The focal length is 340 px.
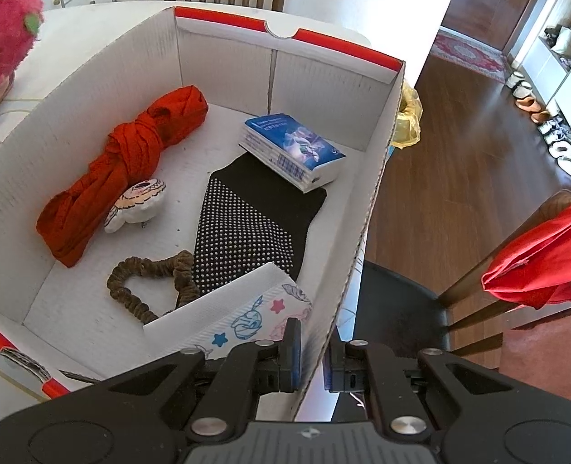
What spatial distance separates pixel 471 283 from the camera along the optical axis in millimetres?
482

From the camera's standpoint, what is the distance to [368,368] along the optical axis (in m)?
0.081

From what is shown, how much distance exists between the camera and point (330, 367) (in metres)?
0.094

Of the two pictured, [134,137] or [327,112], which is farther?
[327,112]

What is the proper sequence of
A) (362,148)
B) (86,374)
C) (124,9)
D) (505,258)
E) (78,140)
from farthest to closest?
(124,9), (505,258), (362,148), (78,140), (86,374)

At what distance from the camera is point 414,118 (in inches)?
41.08

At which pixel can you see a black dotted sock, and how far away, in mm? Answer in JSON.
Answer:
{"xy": [245, 224], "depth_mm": 241}

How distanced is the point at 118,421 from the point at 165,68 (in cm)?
30.0

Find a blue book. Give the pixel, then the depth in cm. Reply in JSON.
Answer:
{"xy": [295, 150], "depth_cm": 24.3}

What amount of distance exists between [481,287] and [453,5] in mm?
2634

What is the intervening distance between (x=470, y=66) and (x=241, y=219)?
2.407 m

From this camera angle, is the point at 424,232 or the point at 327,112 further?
the point at 424,232

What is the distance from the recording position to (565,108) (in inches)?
59.08

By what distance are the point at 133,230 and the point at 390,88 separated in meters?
0.224

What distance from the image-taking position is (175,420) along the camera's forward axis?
0.204 ft

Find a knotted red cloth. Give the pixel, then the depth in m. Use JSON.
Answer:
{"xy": [127, 157], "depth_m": 0.230}

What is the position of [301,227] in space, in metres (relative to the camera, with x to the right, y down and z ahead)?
(0.012, -0.004, 0.252)

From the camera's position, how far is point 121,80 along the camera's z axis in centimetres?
22.8

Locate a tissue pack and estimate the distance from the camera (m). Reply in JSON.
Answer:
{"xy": [240, 311], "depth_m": 0.178}

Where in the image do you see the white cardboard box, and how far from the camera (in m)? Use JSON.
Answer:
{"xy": [358, 234], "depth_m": 0.143}

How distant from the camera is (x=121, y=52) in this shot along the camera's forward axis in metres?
0.213

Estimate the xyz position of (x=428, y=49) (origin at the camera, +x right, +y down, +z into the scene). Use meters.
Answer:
(0.509, -0.679, 1.032)

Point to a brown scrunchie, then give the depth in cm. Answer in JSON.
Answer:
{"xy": [150, 279], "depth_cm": 22.3}
